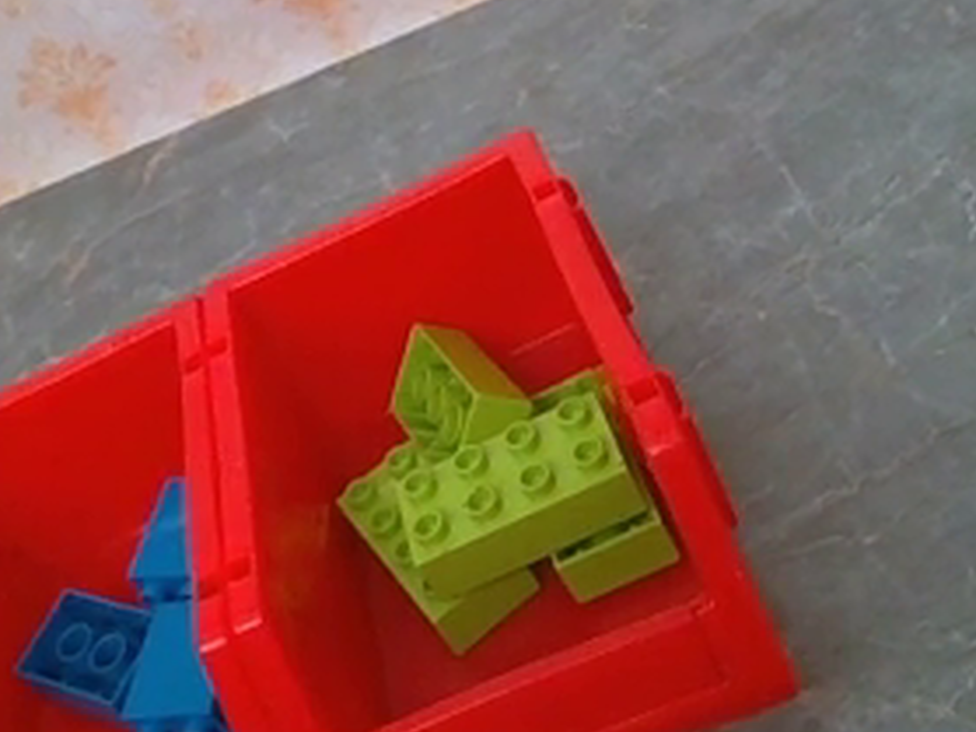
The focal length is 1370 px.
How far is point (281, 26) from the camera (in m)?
0.696
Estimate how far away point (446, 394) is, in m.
0.431
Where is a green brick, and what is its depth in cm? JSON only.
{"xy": [453, 394], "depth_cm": 43.0}
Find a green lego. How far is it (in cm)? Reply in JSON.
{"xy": [467, 618], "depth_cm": 38.6}
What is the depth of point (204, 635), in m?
0.341
